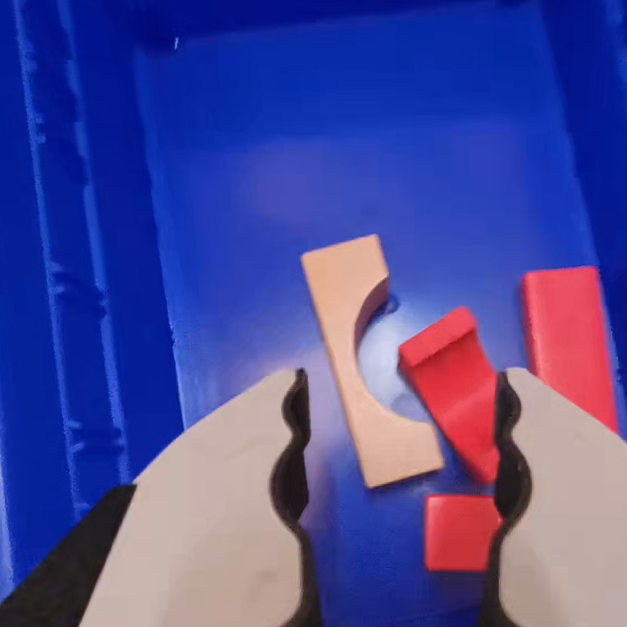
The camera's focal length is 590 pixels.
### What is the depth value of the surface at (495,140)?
10.6 in

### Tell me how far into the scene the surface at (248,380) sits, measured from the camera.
9.9 in

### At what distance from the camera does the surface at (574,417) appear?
3.9 in

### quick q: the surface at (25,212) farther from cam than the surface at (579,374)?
no

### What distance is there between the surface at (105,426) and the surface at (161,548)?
4.8 in

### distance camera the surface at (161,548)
3.1 in

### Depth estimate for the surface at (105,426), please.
7.6 in

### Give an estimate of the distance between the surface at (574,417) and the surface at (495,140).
7.7 in

